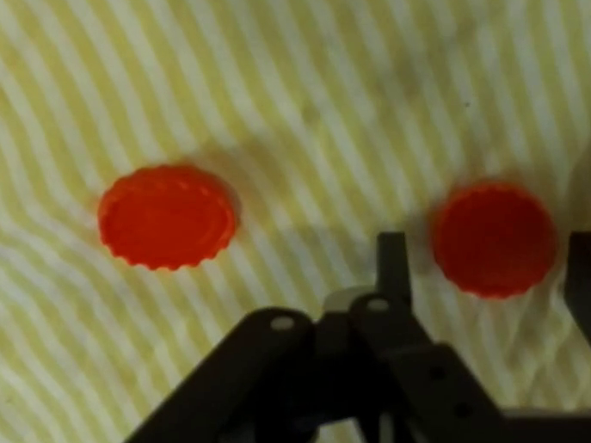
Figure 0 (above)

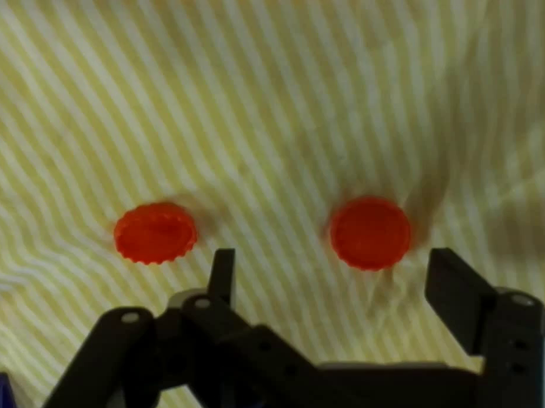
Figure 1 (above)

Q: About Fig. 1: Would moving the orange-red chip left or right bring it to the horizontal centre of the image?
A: left
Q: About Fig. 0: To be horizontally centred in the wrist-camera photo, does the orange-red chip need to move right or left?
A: right
